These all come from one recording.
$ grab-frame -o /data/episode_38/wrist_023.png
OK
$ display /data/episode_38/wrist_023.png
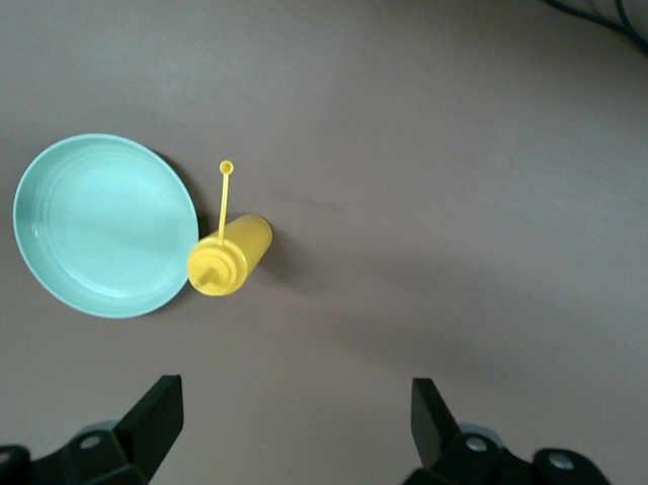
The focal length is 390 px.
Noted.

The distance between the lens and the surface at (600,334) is 461 mm.
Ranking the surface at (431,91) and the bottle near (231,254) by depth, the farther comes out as the surface at (431,91).
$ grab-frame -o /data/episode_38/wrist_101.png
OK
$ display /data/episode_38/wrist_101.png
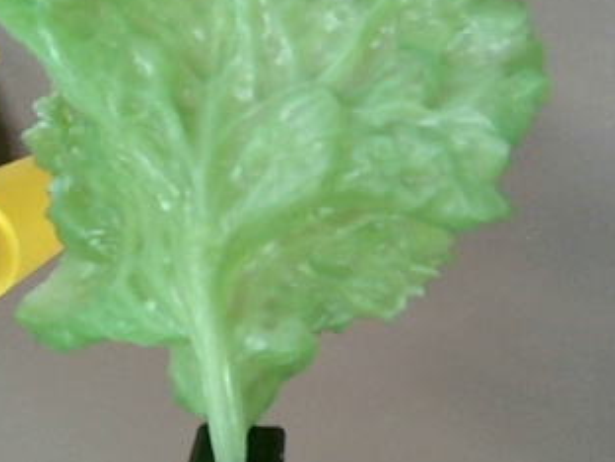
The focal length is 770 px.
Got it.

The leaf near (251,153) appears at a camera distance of 142 mm.
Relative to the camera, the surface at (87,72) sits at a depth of 137 mm.
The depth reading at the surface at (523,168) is 402 mm.
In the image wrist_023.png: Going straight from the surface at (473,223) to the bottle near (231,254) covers 275 mm.
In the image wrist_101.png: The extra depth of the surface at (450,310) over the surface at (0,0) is 292 mm.
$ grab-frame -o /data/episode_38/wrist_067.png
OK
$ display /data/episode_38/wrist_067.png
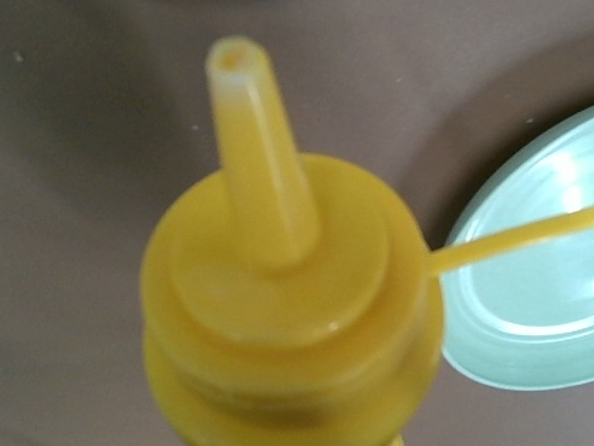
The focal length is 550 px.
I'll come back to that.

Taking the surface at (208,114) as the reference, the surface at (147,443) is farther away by 130 mm.
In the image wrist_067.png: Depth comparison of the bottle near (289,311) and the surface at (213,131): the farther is the surface at (213,131).
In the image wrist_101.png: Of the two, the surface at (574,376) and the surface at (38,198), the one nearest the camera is the surface at (38,198).
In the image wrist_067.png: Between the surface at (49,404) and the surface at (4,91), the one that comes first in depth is the surface at (4,91).
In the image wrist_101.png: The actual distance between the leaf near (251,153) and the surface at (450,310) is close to 304 mm.
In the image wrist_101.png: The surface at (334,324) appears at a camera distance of 161 mm.
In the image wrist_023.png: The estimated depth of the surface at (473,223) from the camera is 435 mm.
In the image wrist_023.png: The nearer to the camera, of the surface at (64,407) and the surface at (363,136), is the surface at (363,136).
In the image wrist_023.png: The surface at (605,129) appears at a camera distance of 414 mm.
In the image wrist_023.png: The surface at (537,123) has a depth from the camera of 413 mm.
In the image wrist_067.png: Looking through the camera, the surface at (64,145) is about 216 mm away.
